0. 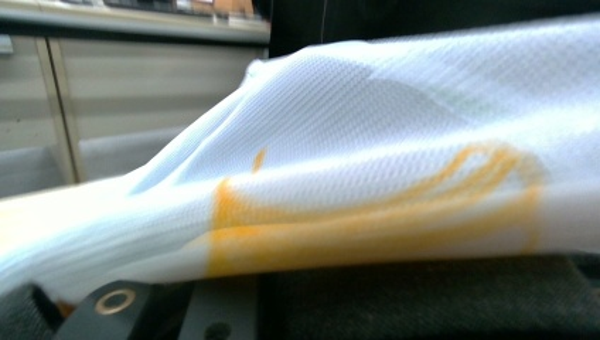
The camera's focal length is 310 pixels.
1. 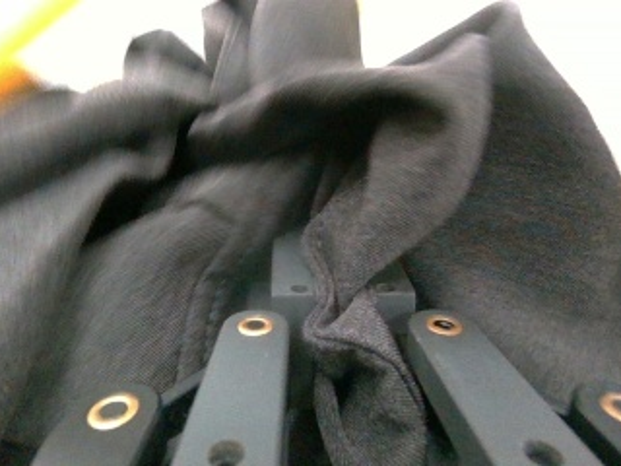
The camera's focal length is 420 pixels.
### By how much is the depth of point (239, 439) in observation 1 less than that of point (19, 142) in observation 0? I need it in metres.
1.034 m

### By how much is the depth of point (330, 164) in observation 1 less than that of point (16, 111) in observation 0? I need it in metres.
0.949 m

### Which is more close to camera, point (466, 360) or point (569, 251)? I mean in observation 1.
point (466, 360)

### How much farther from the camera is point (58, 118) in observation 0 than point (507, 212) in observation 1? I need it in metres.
1.052 m

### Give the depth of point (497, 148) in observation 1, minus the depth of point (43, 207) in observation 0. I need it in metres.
-0.227 m

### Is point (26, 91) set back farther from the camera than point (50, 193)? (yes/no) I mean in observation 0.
yes

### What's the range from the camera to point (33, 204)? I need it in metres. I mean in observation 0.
0.327 m

